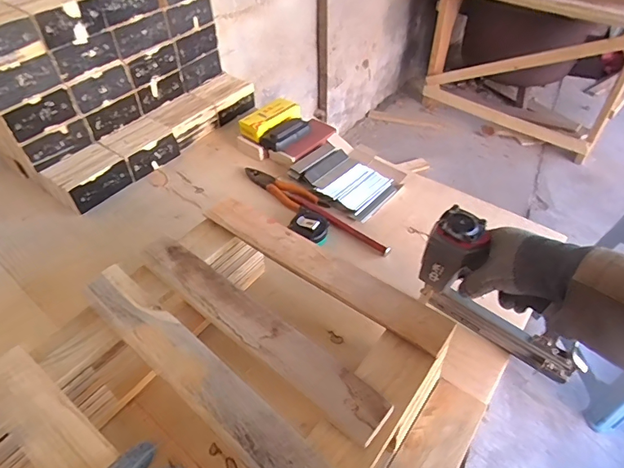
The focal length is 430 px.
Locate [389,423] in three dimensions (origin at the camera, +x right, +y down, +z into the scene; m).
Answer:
(0.071, 0.175, 0.395)

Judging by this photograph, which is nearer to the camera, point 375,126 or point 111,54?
point 111,54

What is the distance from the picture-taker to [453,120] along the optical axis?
75.91 inches

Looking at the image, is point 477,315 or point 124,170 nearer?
point 477,315

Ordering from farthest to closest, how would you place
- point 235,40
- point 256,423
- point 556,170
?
point 556,170 → point 235,40 → point 256,423

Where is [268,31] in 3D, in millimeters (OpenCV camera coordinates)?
(-134, -624, 1318)

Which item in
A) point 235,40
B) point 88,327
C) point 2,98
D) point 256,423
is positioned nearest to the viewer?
point 256,423

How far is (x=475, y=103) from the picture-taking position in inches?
76.00

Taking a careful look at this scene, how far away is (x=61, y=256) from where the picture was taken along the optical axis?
72.0cm

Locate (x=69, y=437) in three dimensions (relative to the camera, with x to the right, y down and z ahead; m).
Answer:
(-0.211, 0.177, 0.373)

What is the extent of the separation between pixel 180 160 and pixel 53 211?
25.2 centimetres

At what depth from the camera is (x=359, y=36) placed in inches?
65.72

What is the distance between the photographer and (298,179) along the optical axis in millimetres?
822

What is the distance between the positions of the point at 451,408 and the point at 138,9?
2.757 feet

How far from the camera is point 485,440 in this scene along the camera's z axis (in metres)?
1.078

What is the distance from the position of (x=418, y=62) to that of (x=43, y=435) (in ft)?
6.972

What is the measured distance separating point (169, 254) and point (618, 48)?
172.9 centimetres

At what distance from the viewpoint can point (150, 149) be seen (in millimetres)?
835

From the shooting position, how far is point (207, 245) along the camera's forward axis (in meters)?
0.570

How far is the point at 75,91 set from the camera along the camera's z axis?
0.769 metres

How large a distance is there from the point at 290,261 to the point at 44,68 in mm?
555

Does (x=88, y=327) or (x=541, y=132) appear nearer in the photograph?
(x=88, y=327)

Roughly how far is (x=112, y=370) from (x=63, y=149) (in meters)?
0.453
